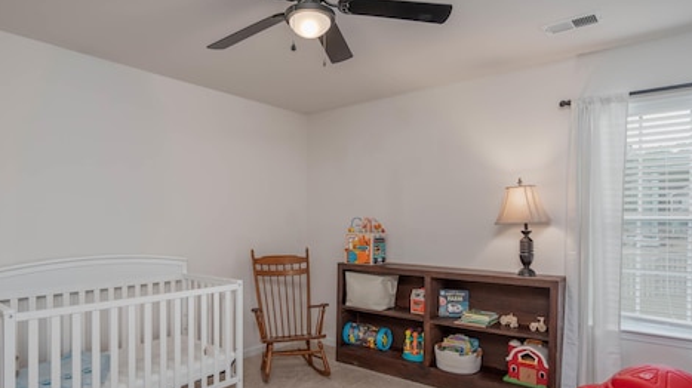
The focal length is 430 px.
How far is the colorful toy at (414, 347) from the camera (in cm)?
335.7
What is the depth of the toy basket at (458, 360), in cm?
309.4
